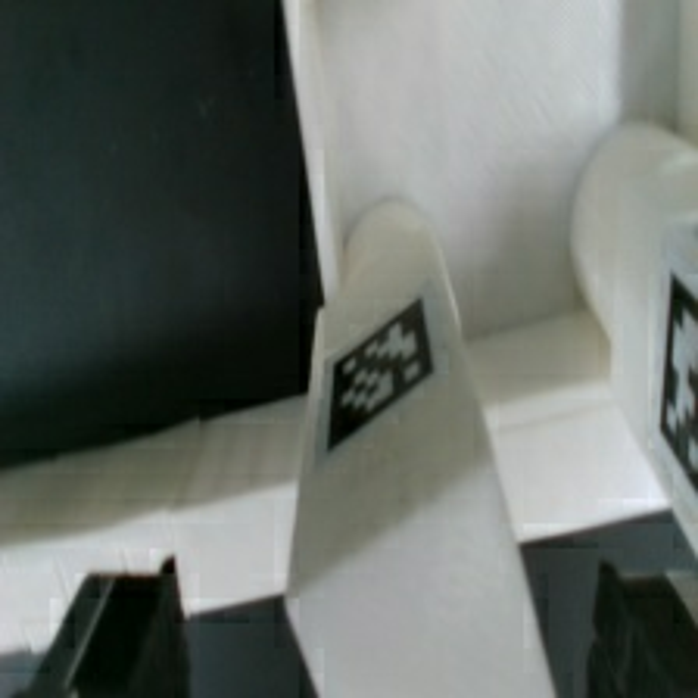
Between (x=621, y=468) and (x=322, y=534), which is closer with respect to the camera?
(x=322, y=534)

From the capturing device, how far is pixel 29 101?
0.139m

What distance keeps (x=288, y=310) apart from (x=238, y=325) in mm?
16

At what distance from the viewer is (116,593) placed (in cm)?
7.5

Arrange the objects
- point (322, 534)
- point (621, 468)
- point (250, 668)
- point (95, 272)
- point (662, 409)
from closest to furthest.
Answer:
point (322, 534) < point (662, 409) < point (621, 468) < point (95, 272) < point (250, 668)

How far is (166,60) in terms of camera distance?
136mm

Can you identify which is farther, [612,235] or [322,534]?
[612,235]

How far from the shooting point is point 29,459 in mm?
167

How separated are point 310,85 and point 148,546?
8.4 cm

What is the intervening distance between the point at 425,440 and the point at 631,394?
0.070 meters

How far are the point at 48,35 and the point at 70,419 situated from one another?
6.8 cm

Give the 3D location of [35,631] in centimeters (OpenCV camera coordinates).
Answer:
(-9.2, 4.7, 14.3)

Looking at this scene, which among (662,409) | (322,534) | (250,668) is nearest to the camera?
(322,534)

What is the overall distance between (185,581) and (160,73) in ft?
0.263

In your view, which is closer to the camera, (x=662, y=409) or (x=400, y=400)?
(x=400, y=400)

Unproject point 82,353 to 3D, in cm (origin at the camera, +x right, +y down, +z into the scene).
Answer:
(-8.6, 0.2, 15.7)

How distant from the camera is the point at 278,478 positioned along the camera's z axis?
0.446ft

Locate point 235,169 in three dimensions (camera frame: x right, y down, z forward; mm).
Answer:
(-34, -28, 143)

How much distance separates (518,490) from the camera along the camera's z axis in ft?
0.435

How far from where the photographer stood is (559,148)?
0.138 meters

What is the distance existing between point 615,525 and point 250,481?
123 millimetres

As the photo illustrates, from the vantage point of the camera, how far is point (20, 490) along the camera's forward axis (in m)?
0.159

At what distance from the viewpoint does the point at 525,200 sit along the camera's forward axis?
14.1 cm
